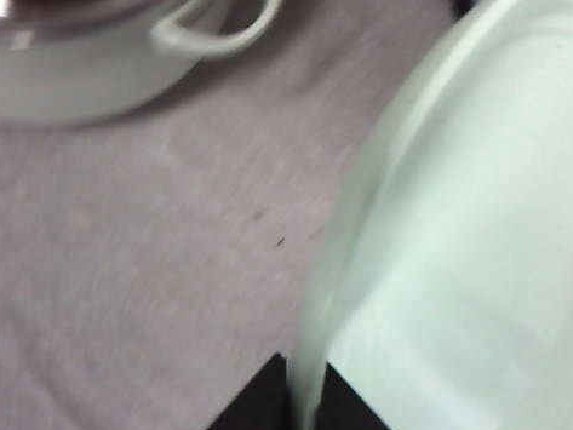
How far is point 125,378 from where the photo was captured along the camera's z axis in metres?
0.345

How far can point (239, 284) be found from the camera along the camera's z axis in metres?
0.367

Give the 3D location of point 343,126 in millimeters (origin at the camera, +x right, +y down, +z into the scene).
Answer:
(42, -64, 402)

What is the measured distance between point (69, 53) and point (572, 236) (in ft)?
0.696

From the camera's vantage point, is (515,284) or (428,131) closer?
(428,131)

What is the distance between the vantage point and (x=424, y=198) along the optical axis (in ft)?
0.435

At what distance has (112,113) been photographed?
0.325 meters

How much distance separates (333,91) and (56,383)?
270 mm

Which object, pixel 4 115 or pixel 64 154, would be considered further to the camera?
pixel 64 154

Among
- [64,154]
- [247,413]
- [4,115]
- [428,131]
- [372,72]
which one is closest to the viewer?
[247,413]

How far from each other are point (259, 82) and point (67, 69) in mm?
160

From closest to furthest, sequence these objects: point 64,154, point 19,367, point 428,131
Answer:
point 428,131
point 19,367
point 64,154

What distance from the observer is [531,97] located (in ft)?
0.461

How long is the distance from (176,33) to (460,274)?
0.591 feet

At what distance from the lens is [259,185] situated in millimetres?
381

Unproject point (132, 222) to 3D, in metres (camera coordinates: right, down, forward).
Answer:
(-0.100, 0.005, 0.357)

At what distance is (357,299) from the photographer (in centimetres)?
12.8

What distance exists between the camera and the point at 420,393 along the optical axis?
149 mm

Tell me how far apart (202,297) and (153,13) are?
0.182m

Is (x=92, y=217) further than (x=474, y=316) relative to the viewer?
Yes

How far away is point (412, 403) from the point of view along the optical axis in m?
0.147

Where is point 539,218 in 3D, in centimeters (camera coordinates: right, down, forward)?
(7.4, 0.1, 15.9)

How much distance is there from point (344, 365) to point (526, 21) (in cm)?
9.0
